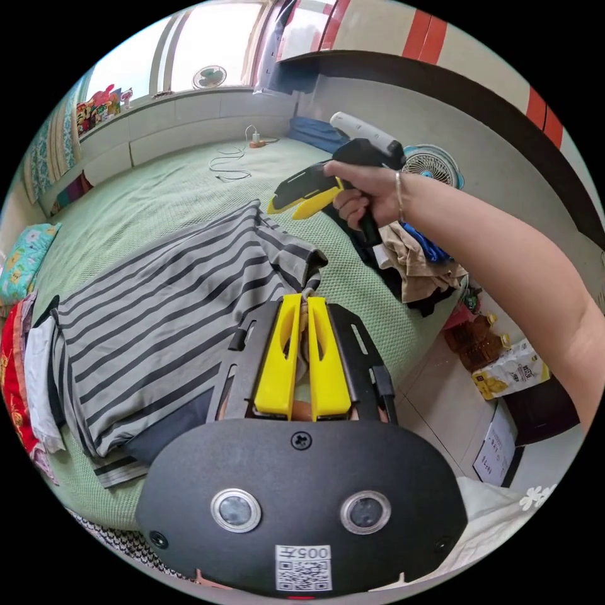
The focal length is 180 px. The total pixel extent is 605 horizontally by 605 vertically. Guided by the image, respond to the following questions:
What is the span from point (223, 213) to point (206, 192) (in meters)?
0.21

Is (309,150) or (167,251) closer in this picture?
(167,251)

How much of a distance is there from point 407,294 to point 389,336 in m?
0.11

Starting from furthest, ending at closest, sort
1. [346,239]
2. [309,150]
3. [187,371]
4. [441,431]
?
[309,150] → [441,431] → [346,239] → [187,371]

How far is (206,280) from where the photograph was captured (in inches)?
13.82

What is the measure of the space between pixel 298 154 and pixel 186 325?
4.103 feet

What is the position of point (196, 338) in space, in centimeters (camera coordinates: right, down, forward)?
(-20.0, 5.8, 29.2)

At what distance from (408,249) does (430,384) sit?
119.7cm

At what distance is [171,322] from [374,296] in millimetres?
456

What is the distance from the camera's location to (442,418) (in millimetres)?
895

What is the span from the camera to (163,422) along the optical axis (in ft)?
0.65

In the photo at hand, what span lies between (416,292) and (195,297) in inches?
19.74

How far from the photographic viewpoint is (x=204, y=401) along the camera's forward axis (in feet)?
0.78

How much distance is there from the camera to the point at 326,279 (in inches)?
15.91

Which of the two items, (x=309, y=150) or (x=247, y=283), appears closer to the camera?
(x=247, y=283)

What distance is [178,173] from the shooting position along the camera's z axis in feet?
2.13

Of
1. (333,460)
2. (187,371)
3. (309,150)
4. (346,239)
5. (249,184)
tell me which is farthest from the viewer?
(309,150)

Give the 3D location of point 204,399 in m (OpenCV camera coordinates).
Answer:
(-0.164, 0.152, 0.241)

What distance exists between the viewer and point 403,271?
0.37m

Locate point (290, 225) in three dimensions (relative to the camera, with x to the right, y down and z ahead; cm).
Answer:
(-3.6, -23.4, 47.4)

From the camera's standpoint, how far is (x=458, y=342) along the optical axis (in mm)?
1182

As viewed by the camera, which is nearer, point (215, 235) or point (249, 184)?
point (215, 235)

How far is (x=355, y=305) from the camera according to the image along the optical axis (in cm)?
38.7
